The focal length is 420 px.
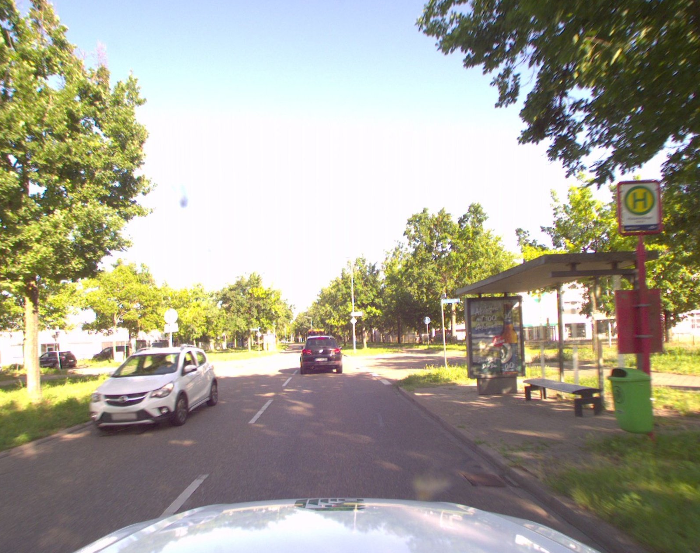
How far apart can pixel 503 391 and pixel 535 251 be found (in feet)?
36.1

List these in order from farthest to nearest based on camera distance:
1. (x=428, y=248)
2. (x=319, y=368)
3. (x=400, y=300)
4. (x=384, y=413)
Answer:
(x=400, y=300) → (x=428, y=248) → (x=319, y=368) → (x=384, y=413)

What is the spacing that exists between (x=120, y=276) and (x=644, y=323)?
1579 inches

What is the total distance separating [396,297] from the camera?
165 feet

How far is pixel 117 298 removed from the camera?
37205 millimetres

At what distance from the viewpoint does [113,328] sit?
36507mm

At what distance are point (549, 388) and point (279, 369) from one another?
616 inches

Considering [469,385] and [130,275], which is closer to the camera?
[469,385]

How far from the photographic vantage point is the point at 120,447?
20.1 feet

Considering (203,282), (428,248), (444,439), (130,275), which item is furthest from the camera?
(203,282)

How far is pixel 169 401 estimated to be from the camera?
25.6 ft

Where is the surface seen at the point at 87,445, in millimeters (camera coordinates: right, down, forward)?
(-4306, 2711, 6370)

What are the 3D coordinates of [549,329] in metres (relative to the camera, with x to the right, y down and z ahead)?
(4.61, 1.25, 10.09)

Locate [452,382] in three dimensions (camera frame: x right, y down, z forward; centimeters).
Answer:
(298, 309, 1235)

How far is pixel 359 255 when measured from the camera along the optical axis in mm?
44194

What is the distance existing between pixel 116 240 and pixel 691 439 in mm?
12605

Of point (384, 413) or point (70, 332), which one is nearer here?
point (384, 413)

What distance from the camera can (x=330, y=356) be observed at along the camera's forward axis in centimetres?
1716

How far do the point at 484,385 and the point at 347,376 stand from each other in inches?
291

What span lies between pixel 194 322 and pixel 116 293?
1039 inches

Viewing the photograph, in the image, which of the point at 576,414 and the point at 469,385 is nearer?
the point at 576,414

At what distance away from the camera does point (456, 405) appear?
8.75 m

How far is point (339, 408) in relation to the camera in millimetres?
9142
